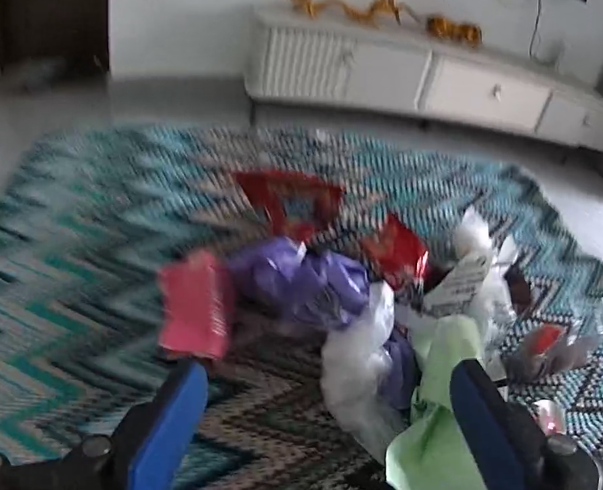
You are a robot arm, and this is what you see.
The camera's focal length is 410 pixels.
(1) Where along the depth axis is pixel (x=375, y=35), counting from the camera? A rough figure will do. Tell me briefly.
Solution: It's roughly 1.2 metres from the lens.
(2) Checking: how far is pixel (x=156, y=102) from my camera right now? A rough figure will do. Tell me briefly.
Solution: Estimated at 1.5 metres.
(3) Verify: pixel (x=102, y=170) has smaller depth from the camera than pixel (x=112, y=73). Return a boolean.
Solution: true
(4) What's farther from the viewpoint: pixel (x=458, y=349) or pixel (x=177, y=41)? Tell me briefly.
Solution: Looks like pixel (x=177, y=41).
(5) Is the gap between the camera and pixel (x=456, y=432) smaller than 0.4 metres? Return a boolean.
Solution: true
